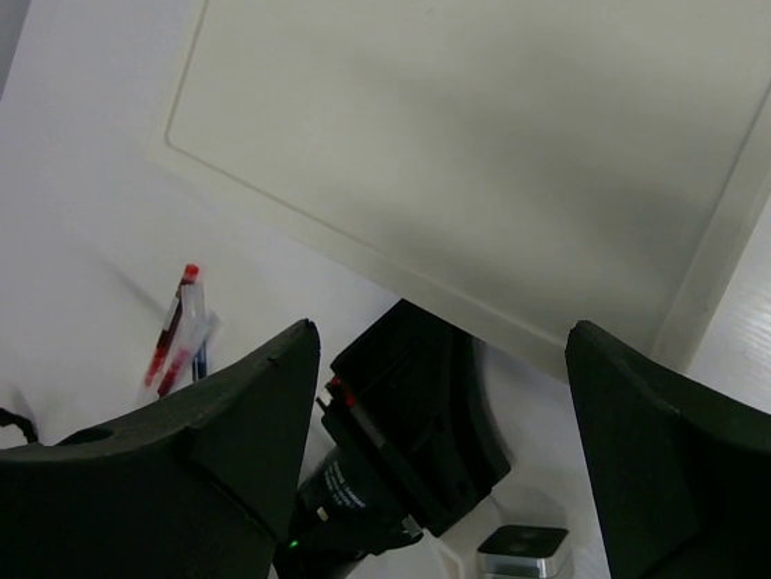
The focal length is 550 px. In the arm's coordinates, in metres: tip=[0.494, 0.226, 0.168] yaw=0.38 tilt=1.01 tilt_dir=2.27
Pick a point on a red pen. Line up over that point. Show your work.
Red pen: pixel (191, 270)
Where the gripper would land: (473, 328)
Gap right in the image ≈ -0.320 m
Gap up in the image ≈ 0.030 m
Image right, in the arm's axes = (cos(yaw), sin(yaw)) = (cos(0.38), sin(0.38)) = (0.929, 0.371)
Image up, in the arm's axes = (-sin(yaw), cos(yaw)) = (-0.371, 0.929)
Move = gap right * image right + gap up * image up = -0.320 * (0.929, 0.371) + 0.030 * (-0.371, 0.929) = (-0.308, -0.091) m
Target = tip + move = (0.494, 0.226) + (-0.308, -0.091) = (0.186, 0.135) m
Distance to move = sqrt((-0.308)^2 + (-0.091)^2) = 0.321 m
Lined up to begin with (within 0.02 m)? 0.321 >= 0.02, so no
